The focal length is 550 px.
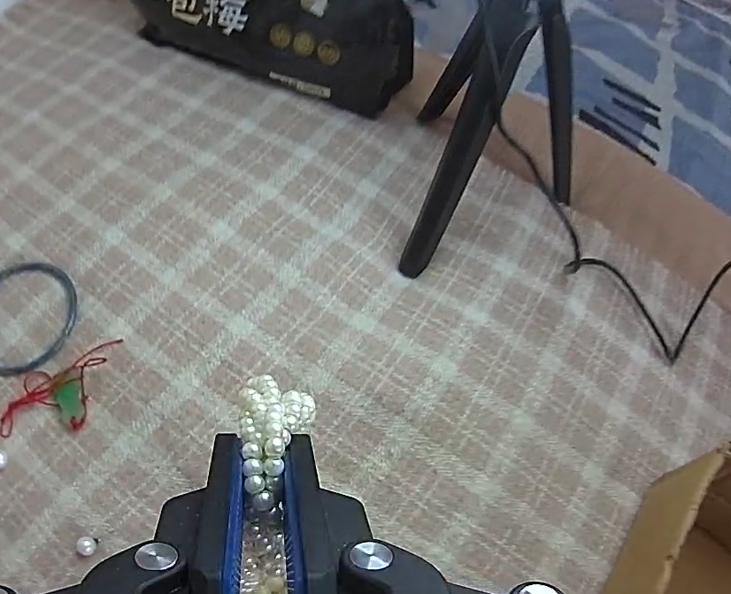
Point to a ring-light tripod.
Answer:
(495, 94)

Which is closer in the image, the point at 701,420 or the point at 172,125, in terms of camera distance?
the point at 701,420

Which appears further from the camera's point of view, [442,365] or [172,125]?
[172,125]

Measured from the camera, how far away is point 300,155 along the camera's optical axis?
1.109ft

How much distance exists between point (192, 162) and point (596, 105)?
1.186ft

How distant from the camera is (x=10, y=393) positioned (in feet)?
0.743

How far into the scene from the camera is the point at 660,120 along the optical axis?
1.514ft

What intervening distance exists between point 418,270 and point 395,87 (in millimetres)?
154

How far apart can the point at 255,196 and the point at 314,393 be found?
5.05 inches

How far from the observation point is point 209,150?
13.07 inches

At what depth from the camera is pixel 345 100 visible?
360 mm

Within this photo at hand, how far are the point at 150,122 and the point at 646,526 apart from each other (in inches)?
14.99

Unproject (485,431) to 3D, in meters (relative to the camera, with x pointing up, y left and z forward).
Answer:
(-0.063, -0.059, 0.253)

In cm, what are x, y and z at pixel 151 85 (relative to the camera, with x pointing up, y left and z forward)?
(16.2, 15.5, 36.6)

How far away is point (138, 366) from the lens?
0.806 ft

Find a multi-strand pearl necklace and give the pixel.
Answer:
(273, 412)

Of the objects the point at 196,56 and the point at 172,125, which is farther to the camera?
the point at 196,56

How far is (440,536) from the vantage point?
0.730 feet

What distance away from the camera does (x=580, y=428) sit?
0.261 metres
